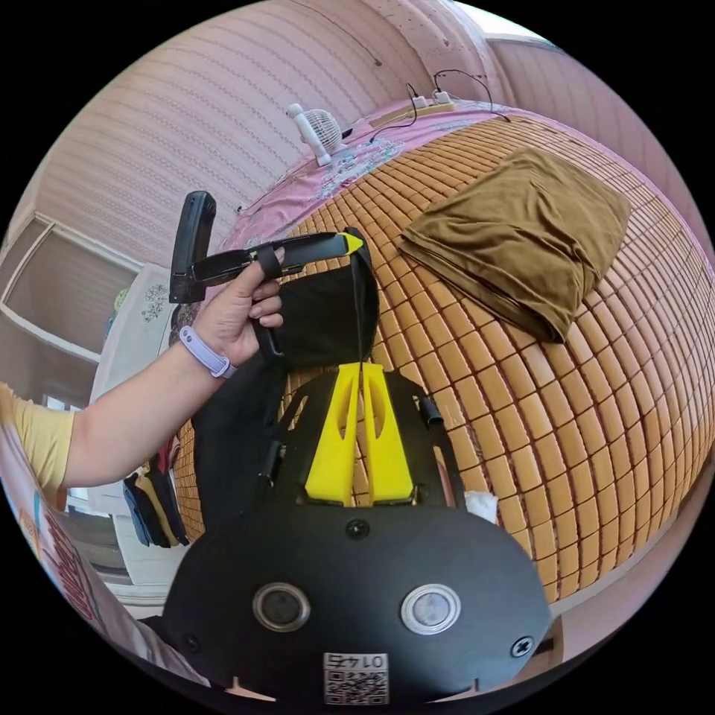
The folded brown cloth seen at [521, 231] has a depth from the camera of 161 mm.
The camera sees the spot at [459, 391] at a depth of 191 mm.
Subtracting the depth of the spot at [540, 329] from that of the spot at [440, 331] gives 66 mm.
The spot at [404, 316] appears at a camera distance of 250 mm.
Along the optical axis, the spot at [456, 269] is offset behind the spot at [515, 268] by 55 mm.
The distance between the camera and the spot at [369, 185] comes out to 394 mm.
